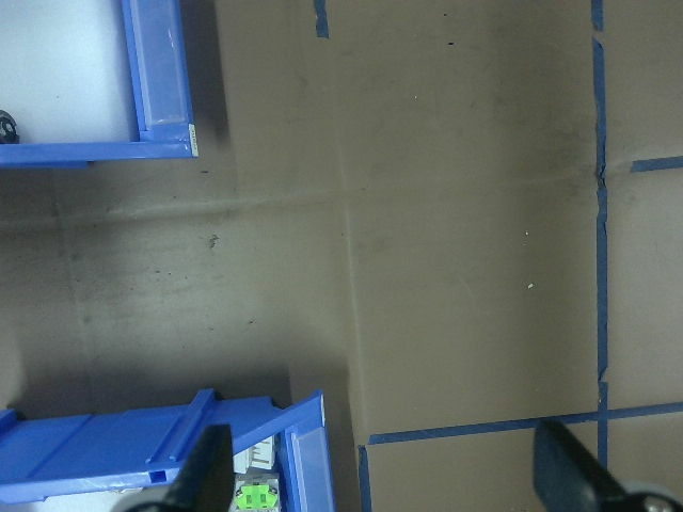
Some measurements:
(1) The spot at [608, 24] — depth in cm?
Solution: 42.4 centimeters.
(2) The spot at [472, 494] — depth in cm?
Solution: 49.1 centimeters.
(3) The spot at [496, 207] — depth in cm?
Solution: 44.7 centimeters.
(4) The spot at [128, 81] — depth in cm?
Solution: 41.6 centimeters.
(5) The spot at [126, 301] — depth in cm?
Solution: 45.0 centimeters.
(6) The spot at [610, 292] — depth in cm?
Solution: 46.3 centimeters.
